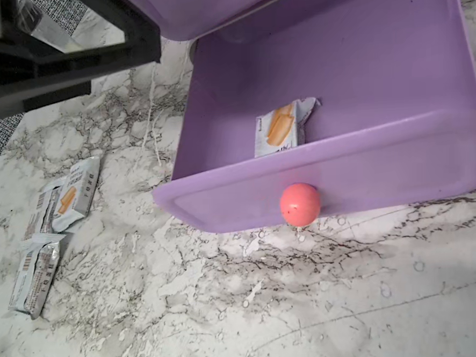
nearest pick (the purple bottom drawer, the pink round knob @ (301, 201)) - the pink round knob
the pink round knob @ (301, 201) width - 23 millimeters
